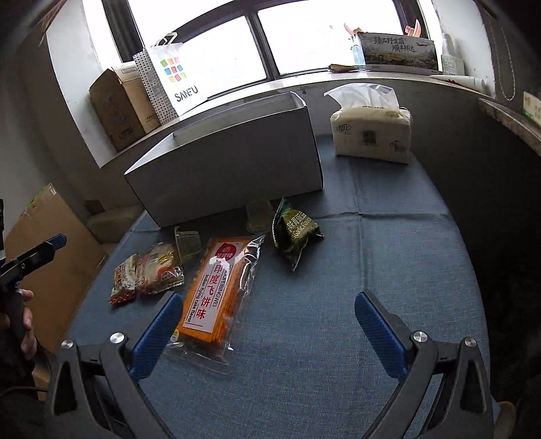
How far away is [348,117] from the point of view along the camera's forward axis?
0.280m

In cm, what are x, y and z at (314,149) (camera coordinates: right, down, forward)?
(6.0, -10.6, 24.4)

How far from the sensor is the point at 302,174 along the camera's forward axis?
0.269m

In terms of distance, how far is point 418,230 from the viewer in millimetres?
186

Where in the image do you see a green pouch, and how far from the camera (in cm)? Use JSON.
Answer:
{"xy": [294, 233], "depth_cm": 19.7}

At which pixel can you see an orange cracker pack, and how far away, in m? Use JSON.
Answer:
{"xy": [211, 294], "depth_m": 0.194}

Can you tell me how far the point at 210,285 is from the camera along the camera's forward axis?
203 mm

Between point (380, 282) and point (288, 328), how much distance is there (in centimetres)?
9.2

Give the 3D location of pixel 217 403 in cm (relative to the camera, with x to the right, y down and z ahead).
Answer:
(-4.1, 14.1, 12.7)

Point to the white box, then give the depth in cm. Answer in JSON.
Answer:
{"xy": [230, 169], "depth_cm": 26.6}

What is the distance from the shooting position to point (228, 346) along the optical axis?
0.164 m

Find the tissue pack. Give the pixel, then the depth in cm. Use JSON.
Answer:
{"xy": [372, 135], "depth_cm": 27.4}

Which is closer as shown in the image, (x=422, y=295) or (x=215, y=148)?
(x=422, y=295)

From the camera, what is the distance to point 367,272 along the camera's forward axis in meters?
0.176

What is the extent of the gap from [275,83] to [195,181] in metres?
0.583

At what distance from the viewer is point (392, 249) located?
18.3cm

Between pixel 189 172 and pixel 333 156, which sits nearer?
pixel 189 172

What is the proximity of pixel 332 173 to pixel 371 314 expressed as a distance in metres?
0.263

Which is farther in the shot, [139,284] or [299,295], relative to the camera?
[139,284]

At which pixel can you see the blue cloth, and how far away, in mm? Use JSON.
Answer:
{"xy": [338, 304], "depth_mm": 164}

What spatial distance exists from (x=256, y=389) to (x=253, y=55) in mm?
1173

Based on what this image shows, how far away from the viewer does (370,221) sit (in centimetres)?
21.7
